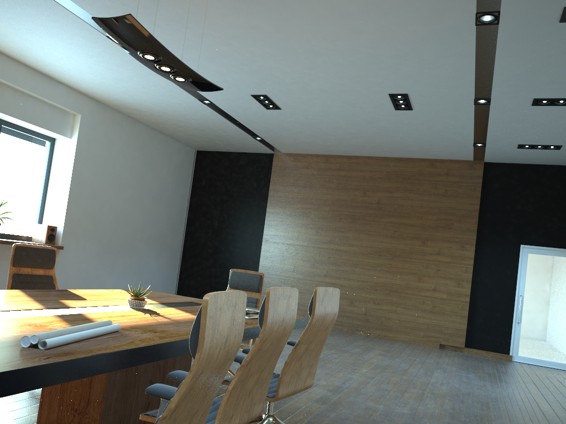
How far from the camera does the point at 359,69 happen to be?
5.99 meters

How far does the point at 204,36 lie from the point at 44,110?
3778 millimetres

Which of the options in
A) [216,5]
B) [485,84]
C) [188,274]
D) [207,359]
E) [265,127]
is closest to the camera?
[207,359]

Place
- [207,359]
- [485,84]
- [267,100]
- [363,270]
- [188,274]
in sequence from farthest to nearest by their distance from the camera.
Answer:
[188,274] → [363,270] → [267,100] → [485,84] → [207,359]

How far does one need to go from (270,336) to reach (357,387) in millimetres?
3376

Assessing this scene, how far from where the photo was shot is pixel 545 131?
7.37 m

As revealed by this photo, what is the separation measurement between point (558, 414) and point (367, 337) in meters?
4.62

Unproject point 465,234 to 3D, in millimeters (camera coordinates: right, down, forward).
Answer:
(3528, 6, 9457)

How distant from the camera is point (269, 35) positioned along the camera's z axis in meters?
5.40

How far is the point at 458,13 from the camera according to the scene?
4480mm

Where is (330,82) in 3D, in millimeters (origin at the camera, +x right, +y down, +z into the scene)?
(637, -2028, 6521)

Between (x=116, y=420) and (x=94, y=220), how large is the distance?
261 inches

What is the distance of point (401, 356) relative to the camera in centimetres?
792

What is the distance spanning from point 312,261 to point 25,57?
6.37 metres

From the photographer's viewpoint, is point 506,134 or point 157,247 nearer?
point 506,134

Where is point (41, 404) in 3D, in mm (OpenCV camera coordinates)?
(-1521, 1069, 3080)

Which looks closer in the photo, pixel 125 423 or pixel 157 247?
pixel 125 423

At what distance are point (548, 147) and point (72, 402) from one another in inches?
318

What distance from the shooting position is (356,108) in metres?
7.42

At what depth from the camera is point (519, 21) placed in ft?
14.7

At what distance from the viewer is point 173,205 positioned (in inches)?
446

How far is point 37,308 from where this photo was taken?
283cm
